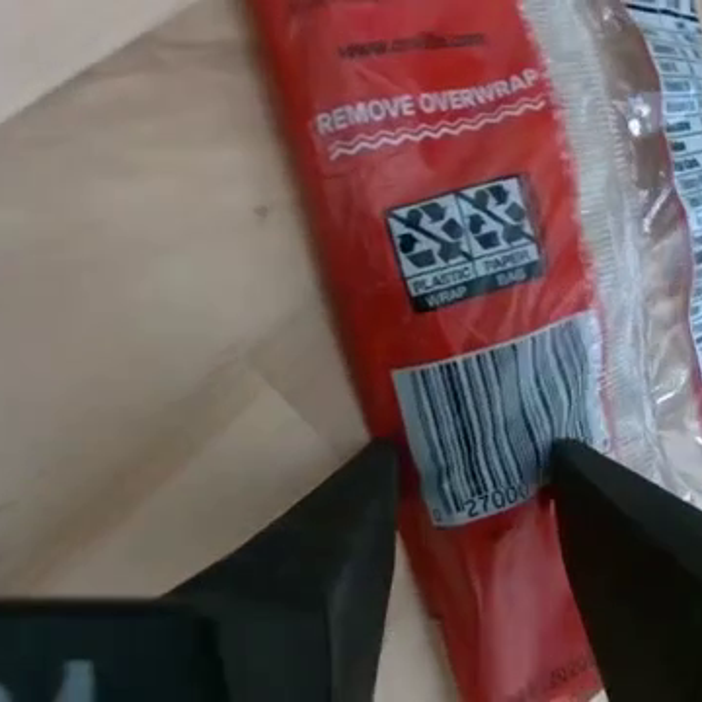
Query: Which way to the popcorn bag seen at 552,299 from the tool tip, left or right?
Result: Right
